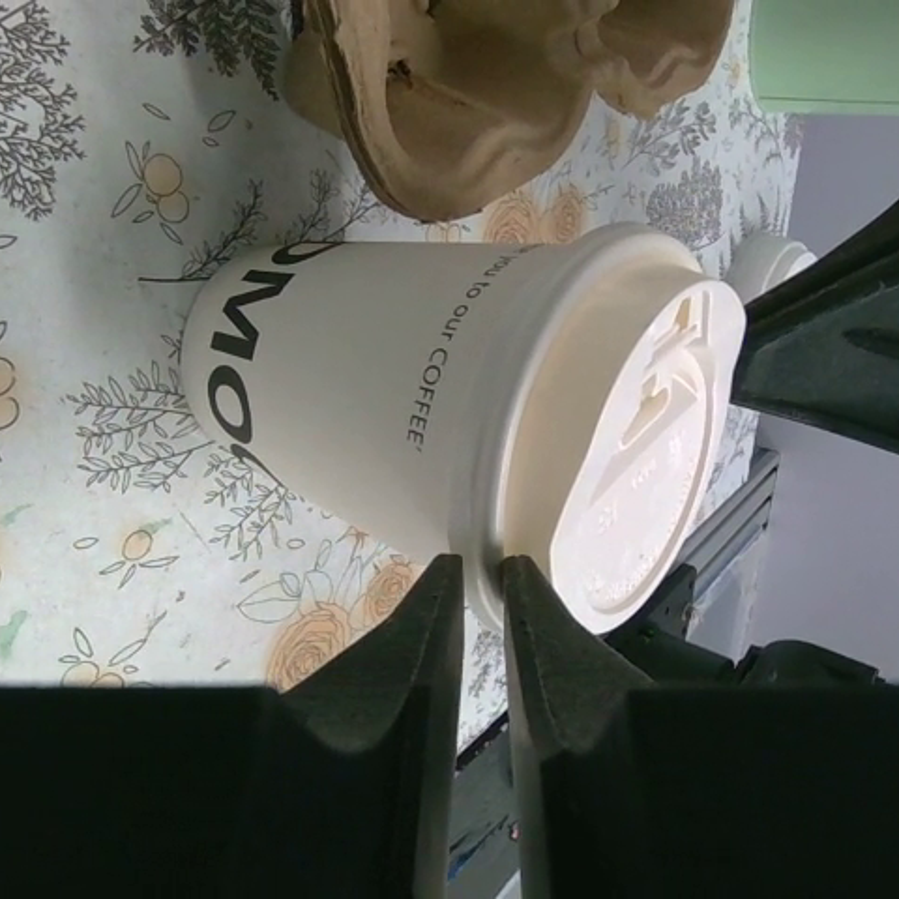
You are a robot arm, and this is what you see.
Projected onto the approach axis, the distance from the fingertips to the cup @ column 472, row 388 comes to 0.8 inches.
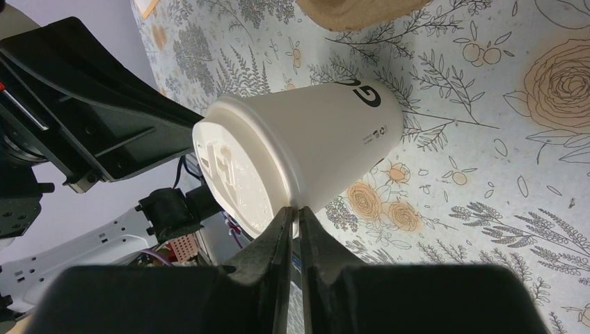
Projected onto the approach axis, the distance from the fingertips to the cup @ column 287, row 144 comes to 0.8 inches.
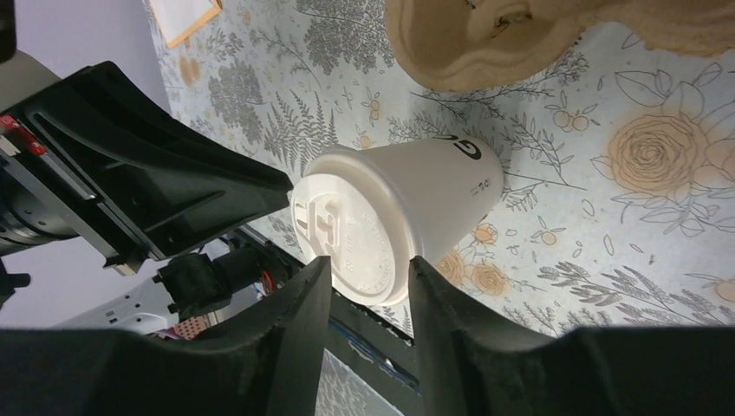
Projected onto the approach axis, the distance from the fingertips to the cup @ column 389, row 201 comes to 1.3 inches.
